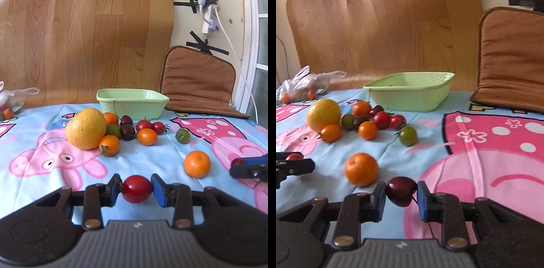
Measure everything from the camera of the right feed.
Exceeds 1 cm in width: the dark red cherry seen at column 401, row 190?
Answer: Yes
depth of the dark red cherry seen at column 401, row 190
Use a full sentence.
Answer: In this image, the depth of the dark red cherry seen at column 401, row 190 is roughly 13.3 cm.
